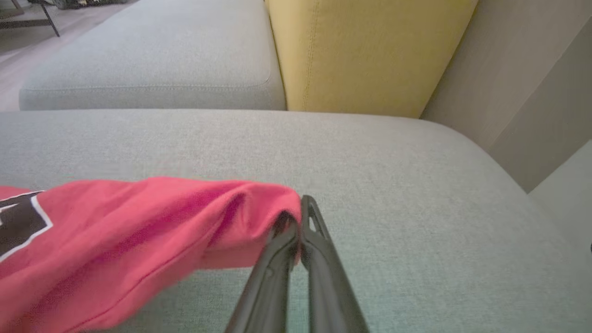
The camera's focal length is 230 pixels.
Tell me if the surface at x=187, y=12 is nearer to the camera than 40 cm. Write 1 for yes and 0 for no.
0

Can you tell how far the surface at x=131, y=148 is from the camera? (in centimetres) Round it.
Roughly 25 cm

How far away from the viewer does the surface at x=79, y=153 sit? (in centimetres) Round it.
Roughly 24 cm

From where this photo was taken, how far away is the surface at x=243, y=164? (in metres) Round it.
Roughly 0.24 m

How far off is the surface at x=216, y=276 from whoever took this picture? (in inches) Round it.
Roughly 7 in

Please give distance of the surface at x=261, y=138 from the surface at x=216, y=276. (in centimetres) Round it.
Roughly 17 cm

